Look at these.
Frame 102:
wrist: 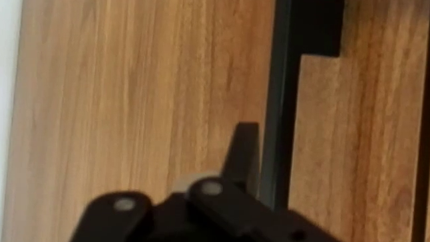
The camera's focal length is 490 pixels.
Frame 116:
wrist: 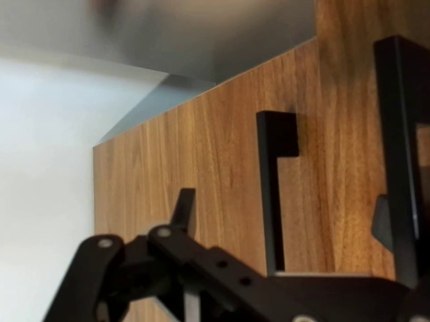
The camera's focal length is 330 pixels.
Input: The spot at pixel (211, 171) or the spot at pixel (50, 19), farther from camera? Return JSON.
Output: {"value": "spot at pixel (50, 19)"}
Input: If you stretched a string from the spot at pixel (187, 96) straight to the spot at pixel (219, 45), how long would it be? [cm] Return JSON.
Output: {"value_cm": 25.4}
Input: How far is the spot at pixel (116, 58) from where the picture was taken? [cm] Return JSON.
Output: {"value_cm": 62.7}
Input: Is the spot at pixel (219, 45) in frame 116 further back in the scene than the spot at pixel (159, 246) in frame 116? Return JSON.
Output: {"value": true}
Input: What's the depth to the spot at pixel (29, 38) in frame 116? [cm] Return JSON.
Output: {"value_cm": 53.6}
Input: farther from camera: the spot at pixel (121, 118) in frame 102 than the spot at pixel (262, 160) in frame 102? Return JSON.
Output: {"value": true}
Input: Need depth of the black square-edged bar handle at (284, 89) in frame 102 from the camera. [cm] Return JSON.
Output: {"value_cm": 19.6}
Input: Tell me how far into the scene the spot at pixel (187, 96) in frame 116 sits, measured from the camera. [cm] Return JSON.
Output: {"value_cm": 83.8}
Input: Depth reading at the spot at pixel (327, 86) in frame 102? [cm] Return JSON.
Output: {"value_cm": 22.0}
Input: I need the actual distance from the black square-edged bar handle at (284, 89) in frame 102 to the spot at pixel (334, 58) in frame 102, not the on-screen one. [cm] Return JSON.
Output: {"value_cm": 3.7}
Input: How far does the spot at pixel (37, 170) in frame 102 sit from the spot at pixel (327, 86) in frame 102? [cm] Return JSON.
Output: {"value_cm": 43.1}
